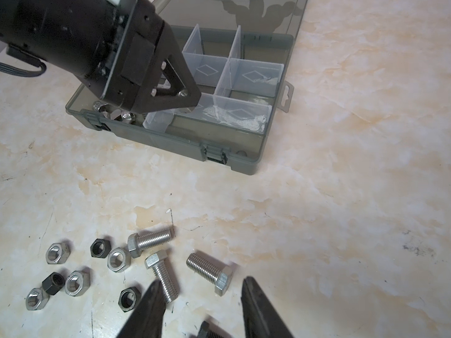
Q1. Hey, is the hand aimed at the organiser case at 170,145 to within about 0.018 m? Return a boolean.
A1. false

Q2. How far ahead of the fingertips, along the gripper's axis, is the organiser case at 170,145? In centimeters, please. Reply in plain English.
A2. In the gripper's forward direction, the gap from the tips to the organiser case at 170,145 measures 20.1 cm.

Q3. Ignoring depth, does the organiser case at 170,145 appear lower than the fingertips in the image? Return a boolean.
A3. False.

